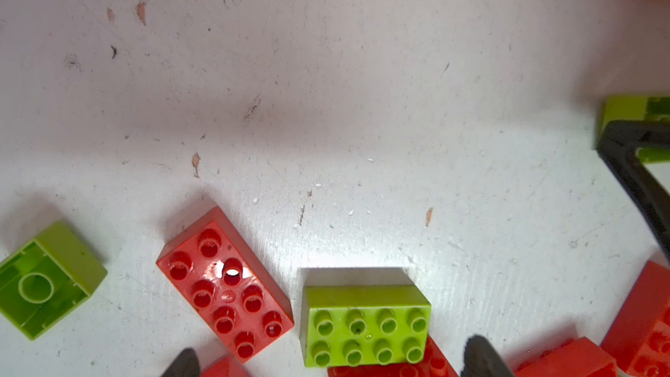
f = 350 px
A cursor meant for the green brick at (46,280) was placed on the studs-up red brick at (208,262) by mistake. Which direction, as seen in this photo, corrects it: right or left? Left.
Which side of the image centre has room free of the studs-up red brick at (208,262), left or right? Right.
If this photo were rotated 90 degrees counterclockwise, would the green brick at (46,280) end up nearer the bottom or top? Bottom.
